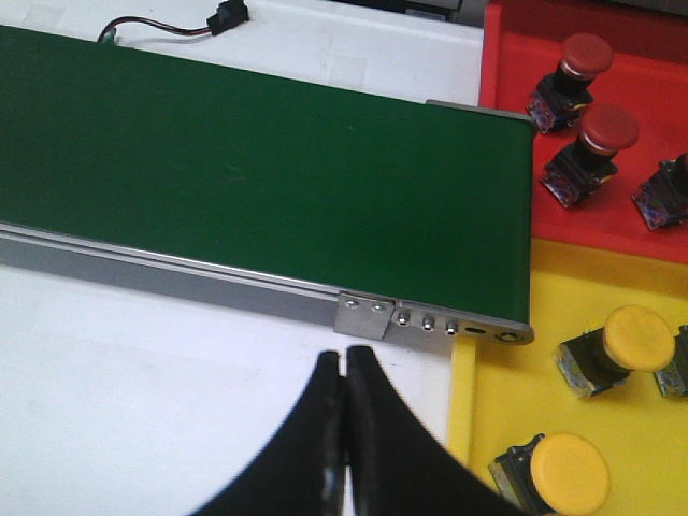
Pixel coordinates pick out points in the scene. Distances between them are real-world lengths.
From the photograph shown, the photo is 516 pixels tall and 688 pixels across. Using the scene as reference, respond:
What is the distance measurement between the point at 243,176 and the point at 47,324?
168 millimetres

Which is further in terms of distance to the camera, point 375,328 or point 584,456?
point 375,328

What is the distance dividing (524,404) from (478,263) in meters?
0.103

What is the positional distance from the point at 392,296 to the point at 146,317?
0.577 feet

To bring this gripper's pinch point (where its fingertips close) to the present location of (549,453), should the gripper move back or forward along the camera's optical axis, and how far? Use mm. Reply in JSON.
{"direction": "forward", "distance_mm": 143}

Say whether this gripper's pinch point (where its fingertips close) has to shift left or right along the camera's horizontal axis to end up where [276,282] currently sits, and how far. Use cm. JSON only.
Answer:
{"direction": "left", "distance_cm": 4.2}

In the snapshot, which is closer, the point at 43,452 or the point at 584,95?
the point at 43,452

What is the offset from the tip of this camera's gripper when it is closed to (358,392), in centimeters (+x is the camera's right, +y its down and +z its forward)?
(0.1, -0.6, -2.5)

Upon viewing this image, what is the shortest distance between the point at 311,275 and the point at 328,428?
8.88 inches

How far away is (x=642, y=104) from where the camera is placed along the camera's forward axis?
47.1 cm

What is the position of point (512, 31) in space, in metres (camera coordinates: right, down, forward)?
(0.154, -0.201, 0.497)

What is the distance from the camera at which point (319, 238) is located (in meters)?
0.319

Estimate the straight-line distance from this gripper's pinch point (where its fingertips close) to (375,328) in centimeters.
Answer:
22.4

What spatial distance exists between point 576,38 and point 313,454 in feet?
1.336

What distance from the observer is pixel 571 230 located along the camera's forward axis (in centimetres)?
37.2

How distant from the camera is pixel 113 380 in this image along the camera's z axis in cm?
34.3

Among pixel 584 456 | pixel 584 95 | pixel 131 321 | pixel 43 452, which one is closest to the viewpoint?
pixel 584 456

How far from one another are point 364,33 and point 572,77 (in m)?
0.198

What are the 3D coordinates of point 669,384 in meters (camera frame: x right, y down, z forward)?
(0.207, 0.088, 0.341)

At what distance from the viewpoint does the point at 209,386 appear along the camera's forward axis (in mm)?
344

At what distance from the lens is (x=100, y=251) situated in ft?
1.036

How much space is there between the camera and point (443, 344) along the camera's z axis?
364mm

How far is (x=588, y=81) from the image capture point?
15.70 inches

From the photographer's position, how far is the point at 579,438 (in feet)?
0.868

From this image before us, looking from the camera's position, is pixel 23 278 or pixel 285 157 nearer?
pixel 285 157

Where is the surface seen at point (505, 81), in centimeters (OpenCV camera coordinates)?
(14.3, -14.9, 47.8)

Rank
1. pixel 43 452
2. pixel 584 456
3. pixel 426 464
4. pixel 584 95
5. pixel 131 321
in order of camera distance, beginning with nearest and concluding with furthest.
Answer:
pixel 426 464, pixel 584 456, pixel 43 452, pixel 131 321, pixel 584 95
